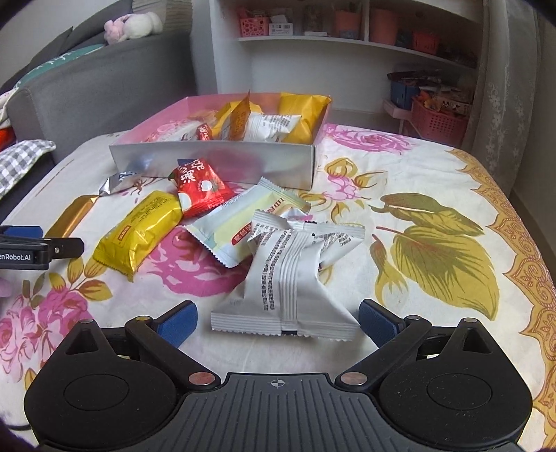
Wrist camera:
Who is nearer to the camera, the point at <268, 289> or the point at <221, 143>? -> the point at <268, 289>
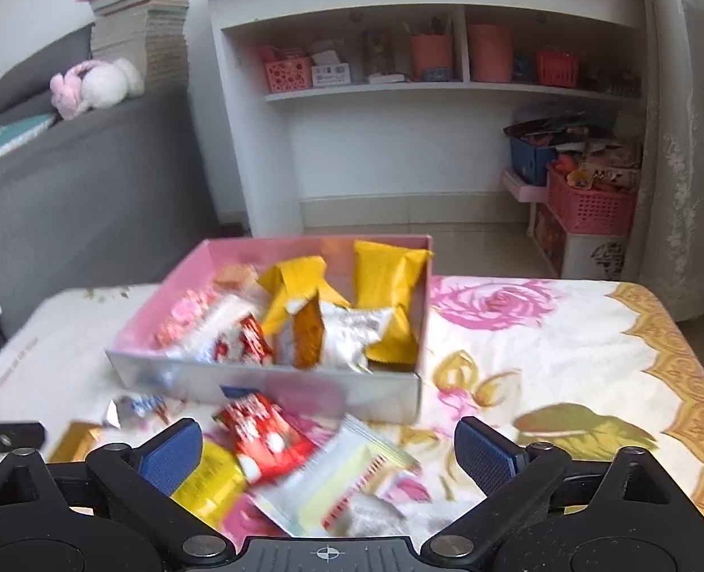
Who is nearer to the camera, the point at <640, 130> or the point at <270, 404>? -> the point at <270, 404>
